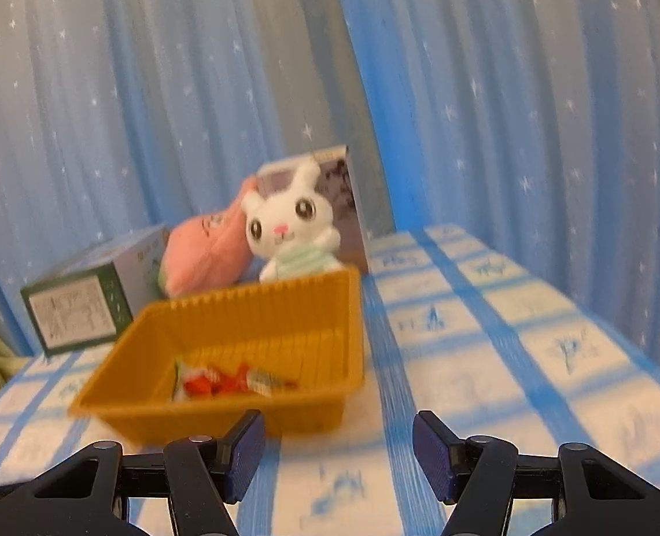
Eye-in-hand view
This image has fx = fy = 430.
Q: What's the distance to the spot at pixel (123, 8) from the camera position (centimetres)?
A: 82
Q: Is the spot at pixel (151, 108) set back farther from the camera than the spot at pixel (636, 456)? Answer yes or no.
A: yes
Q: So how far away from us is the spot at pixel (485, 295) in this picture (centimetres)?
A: 51
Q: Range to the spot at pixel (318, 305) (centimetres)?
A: 49
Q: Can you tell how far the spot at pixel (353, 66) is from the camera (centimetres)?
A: 76
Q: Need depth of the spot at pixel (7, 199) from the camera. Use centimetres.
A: 107
